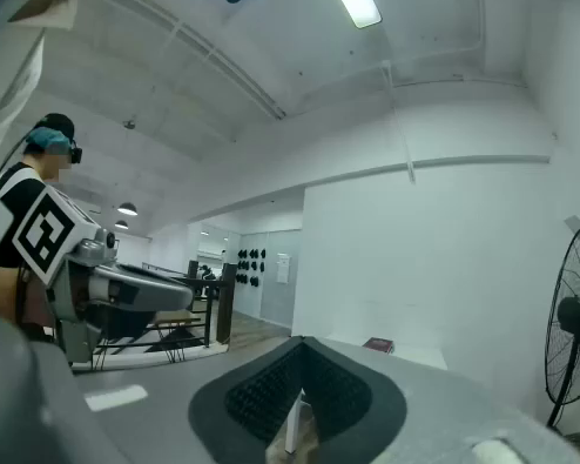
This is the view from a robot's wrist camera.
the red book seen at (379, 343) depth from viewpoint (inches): 34.0
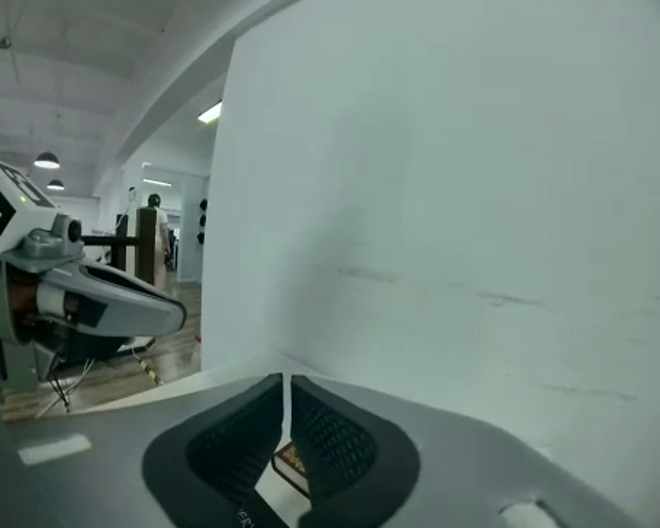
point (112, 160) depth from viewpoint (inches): 81.8
